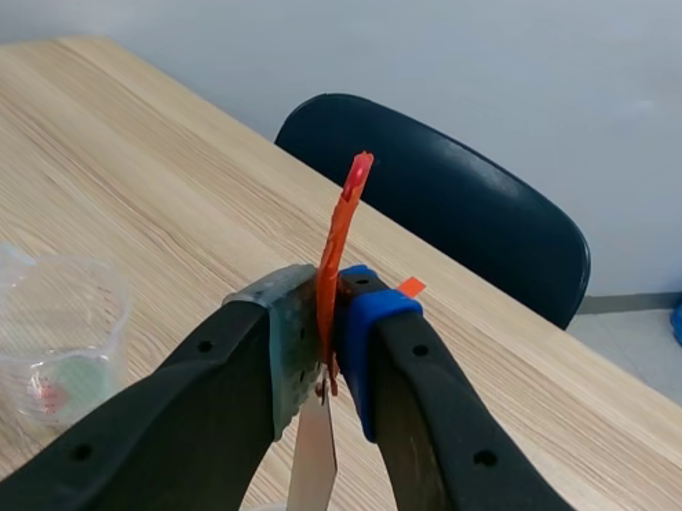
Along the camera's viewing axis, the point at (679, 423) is 18.9 inches out.
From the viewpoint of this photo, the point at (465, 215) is 25.0 inches away.
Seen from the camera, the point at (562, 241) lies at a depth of 22.5 inches.
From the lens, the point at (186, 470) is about 3.1 inches away.
